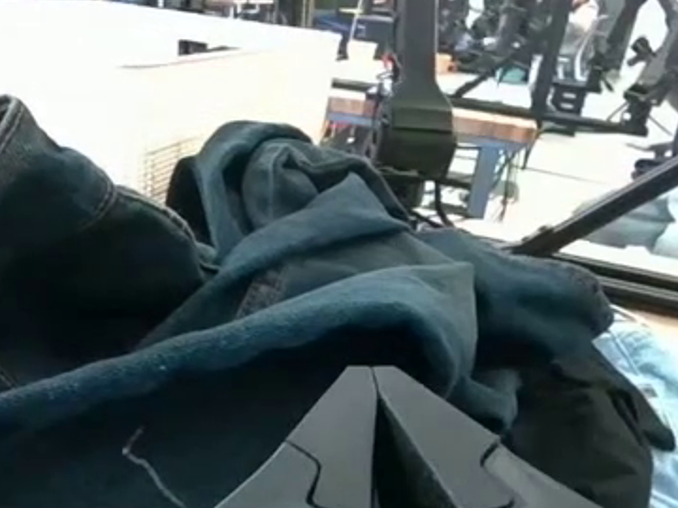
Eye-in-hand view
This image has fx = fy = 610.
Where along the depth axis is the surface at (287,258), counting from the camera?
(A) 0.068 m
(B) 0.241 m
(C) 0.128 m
B
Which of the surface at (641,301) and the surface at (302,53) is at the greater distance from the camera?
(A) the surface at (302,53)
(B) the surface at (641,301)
B
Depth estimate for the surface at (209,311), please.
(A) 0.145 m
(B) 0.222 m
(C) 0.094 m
B
